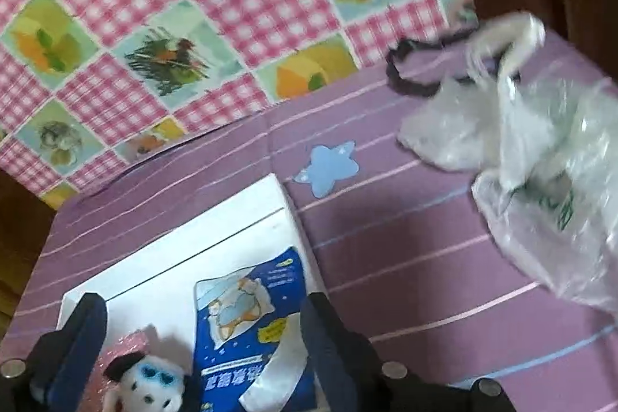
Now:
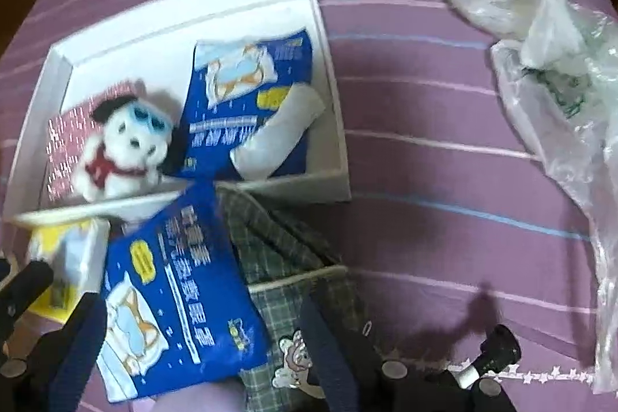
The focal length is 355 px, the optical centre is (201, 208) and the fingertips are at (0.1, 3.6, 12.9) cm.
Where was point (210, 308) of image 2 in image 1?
out of view
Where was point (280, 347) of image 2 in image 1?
out of view
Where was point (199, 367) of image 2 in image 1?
out of view
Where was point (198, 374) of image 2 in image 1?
out of view
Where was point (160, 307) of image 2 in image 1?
out of view
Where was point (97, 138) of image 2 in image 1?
[113, 395]
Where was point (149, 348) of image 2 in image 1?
out of view
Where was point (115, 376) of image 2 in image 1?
out of view
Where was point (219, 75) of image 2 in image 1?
[221, 316]
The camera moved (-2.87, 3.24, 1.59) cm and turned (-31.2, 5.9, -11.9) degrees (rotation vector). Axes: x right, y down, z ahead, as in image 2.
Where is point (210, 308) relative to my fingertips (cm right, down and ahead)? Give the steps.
Same point in image 1: out of view, so can't triangulate
Estimated depth ≈ 16.3 cm
Right of the camera = (x − centre x) × depth ÷ focal length = (210 − 201) × 16.3 ÷ 355 = 0.4 cm
Down from the camera = (y − centre y) × depth ÷ focal length = (308 − 208) × 16.3 ÷ 355 = 4.6 cm
From the fingertips = (right, down, depth) − fingertips = (0.4, 4.6, 16.3) − (0.1, 3.6, 12.9) = (0.3, 1.0, 3.4) cm
Between the fingers? no
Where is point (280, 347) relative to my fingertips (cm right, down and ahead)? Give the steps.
Same point in image 1: out of view, so can't triangulate
Estimated depth ≈ 14.6 cm
Right of the camera ≈ 3.5 cm
Down from the camera ≈ 6.1 cm
From the fingertips = (right, down, depth) − fingertips = (3.5, 6.1, 14.6) − (0.1, 3.6, 12.9) = (3.4, 2.5, 1.7) cm
Between the fingers? no
